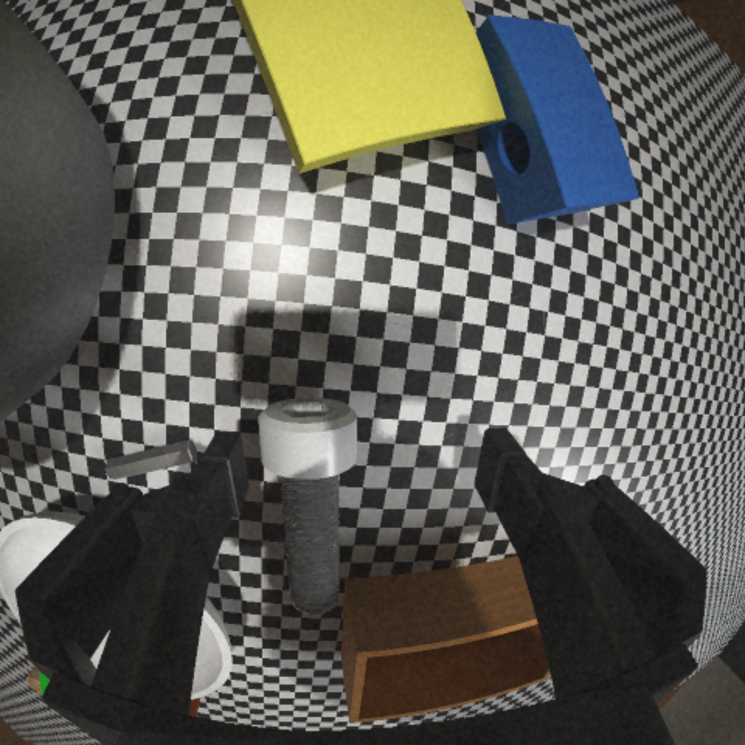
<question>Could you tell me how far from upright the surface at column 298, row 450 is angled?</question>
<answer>About 79°</answer>
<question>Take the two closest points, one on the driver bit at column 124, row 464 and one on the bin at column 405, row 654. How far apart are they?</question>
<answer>About 8 cm</answer>
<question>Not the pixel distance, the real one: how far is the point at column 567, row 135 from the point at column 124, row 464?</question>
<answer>About 19 cm</answer>
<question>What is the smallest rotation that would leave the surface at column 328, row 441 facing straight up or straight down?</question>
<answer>About 21°</answer>
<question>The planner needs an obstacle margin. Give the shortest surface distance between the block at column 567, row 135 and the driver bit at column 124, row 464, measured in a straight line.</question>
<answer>About 14 cm</answer>
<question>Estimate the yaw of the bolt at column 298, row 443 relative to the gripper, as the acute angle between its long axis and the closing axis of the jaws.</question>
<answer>About 90°</answer>
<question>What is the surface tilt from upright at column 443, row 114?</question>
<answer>About 77°</answer>
